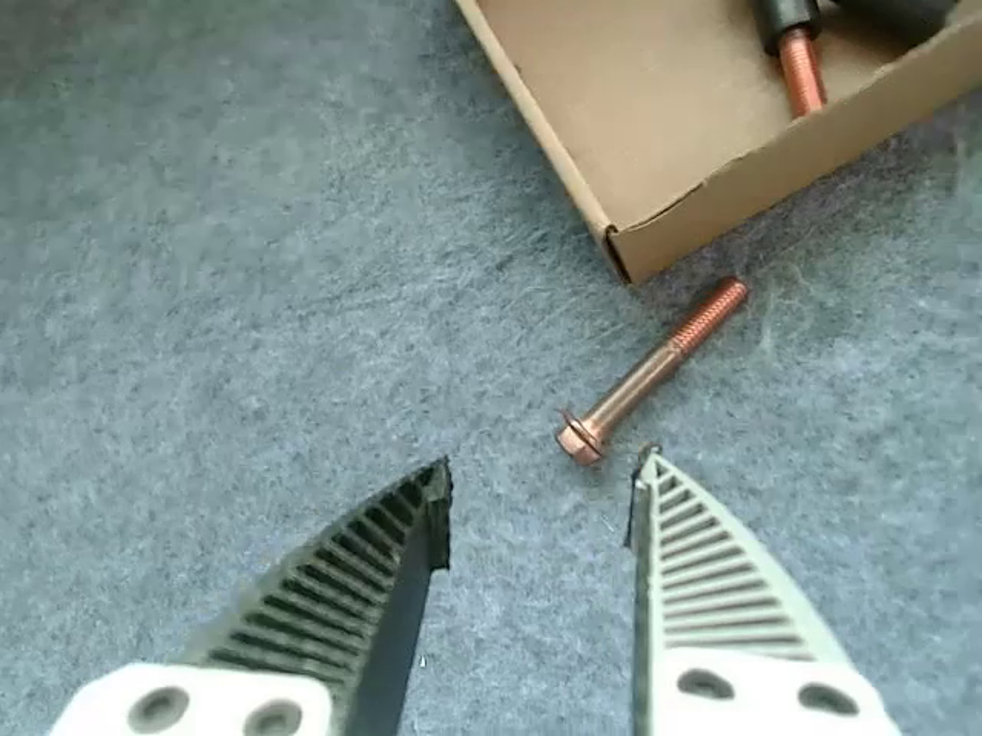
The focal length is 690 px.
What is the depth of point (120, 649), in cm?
27.7
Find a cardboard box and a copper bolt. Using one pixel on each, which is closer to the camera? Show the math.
Cardboard box: at (721, 184), depth ≈ 18.5 cm
Copper bolt: at (652, 370), depth ≈ 21.6 cm
Depths: 18.5 < 21.6
Answer: cardboard box
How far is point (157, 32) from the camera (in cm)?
33.6
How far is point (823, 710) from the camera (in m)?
0.074
